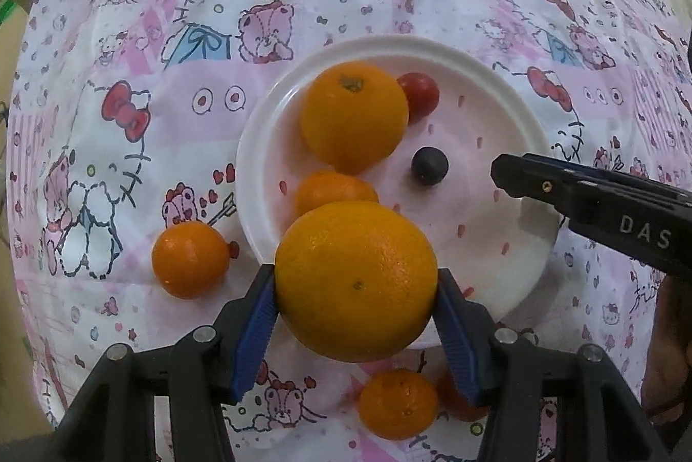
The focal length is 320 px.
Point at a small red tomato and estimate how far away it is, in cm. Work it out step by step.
Pixel: (420, 95)
Endpoints: (414, 72), (427, 116)
Size in pixels = √((427 - 414)² + (116 - 72)²) = 46 px
Physical size ≈ 3.0 cm
Distance = focal length · physical size / size in pixels = 320 · 3.0 / 46 = 20.9 cm
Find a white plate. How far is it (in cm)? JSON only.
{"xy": [516, 105], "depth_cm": 19.6}
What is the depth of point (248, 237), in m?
0.153
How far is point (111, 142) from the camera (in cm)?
16.1
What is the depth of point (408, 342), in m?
0.103
